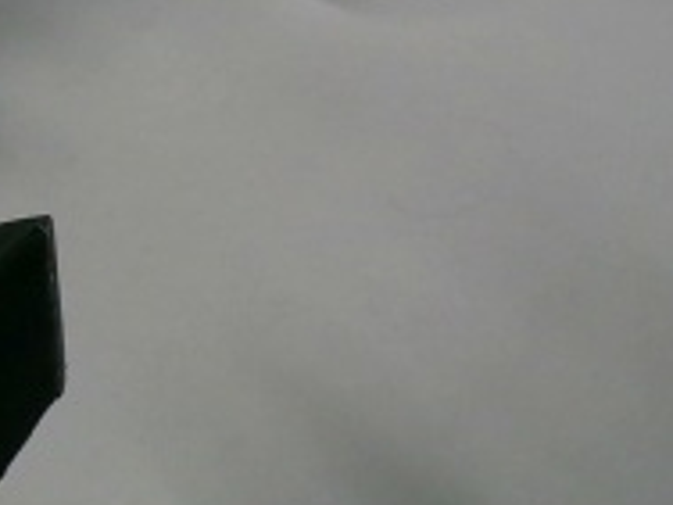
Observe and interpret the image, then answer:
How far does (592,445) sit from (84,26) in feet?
0.883

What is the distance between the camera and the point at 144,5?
32.6cm

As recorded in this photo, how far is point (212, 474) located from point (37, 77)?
0.663 ft

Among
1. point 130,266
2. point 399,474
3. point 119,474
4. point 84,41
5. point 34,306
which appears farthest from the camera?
point 84,41

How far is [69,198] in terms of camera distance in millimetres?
262

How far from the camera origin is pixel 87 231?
249mm

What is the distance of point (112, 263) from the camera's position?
238 mm

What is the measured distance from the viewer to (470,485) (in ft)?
0.547

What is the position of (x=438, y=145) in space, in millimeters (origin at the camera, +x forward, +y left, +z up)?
(228, -30, 32)

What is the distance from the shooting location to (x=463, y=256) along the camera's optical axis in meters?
0.202

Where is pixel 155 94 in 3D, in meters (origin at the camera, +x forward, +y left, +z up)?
(0.284, 0.066, 0.058)

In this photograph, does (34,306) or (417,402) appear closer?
(34,306)

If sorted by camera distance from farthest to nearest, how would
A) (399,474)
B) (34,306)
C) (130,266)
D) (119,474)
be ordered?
(130,266)
(119,474)
(399,474)
(34,306)

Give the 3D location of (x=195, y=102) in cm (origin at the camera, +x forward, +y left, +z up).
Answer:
(27.5, 5.0, 5.4)

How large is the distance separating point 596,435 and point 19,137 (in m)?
0.231

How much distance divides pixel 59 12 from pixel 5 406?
11.91 inches

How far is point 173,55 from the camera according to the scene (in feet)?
0.974

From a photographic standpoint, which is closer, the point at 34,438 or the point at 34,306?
the point at 34,306

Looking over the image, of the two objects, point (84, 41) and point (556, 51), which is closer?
point (556, 51)

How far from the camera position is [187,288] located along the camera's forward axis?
0.223 m

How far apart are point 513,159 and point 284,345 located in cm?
8.1

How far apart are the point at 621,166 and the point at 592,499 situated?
0.088 m

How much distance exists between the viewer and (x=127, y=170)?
26.3cm
